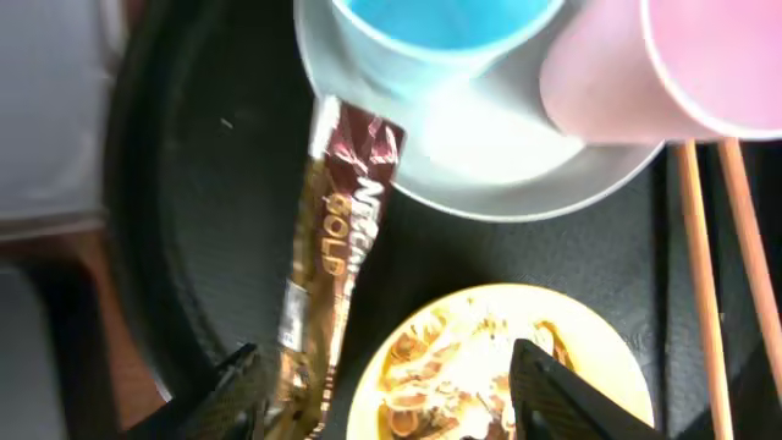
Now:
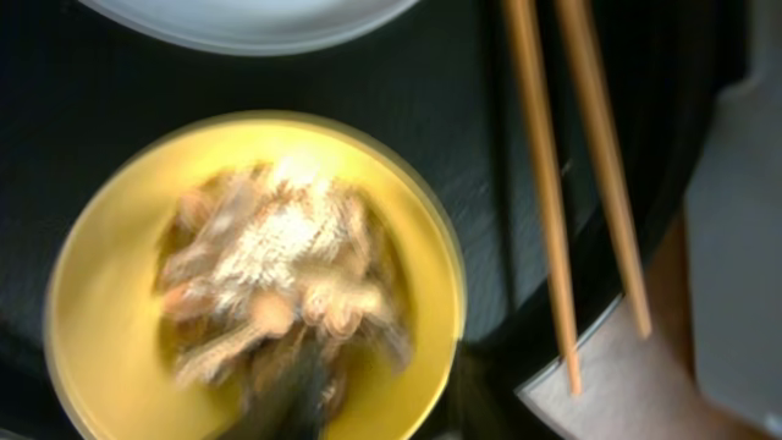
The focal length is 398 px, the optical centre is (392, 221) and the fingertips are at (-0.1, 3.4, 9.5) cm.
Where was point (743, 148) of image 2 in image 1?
out of view
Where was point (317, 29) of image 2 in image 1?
[508, 209]
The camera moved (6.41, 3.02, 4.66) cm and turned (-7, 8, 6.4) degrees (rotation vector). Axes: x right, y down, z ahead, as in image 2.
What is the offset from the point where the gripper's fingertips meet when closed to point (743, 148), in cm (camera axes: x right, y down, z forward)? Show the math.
Match in image 1: out of view, so can't triangulate
Depth by eye ≈ 16.9 cm
Right of the camera ≈ 15.1 cm
Down from the camera ≈ -3.1 cm
Offset = (right, down, depth) - fingertips = (15.1, -3.1, 16.9) - (-0.1, 3.4, 9.5) = (15.2, -6.5, 7.4) cm
Would closing now pinch that exact spot? no
